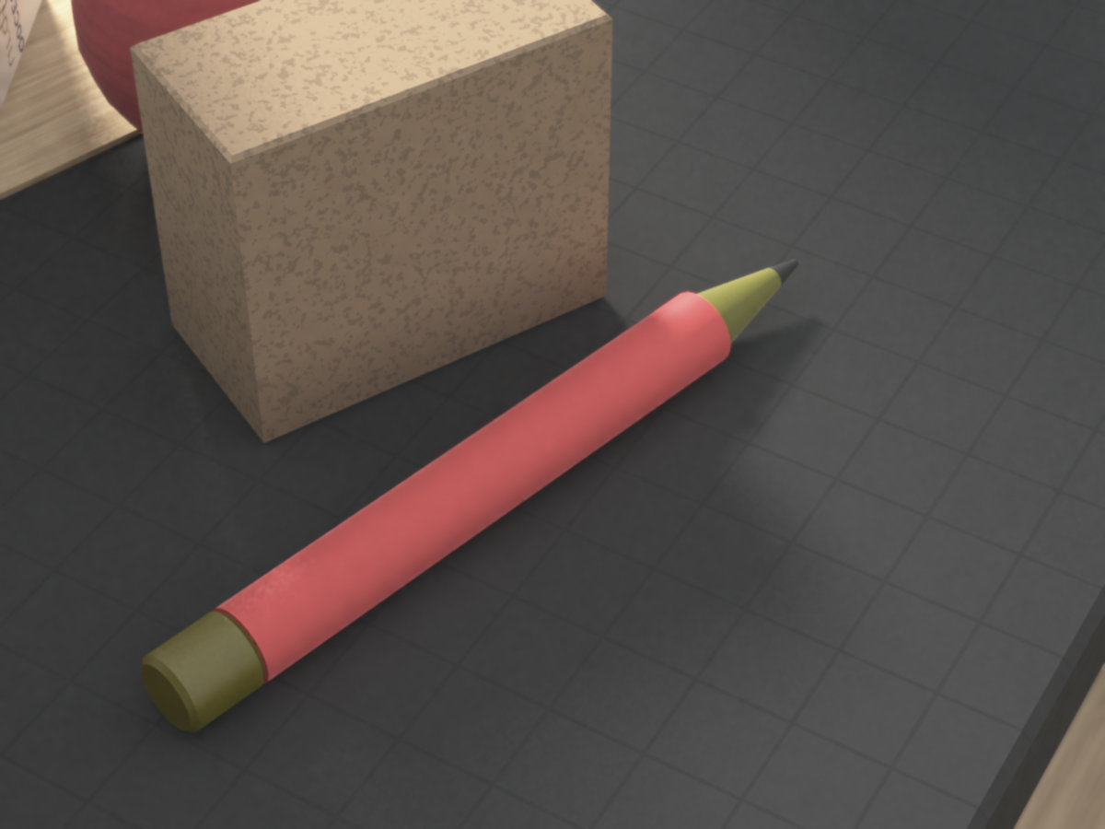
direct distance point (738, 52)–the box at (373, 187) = 0.131 m.
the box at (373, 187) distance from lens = 0.385 m.
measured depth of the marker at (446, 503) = 0.382 m.
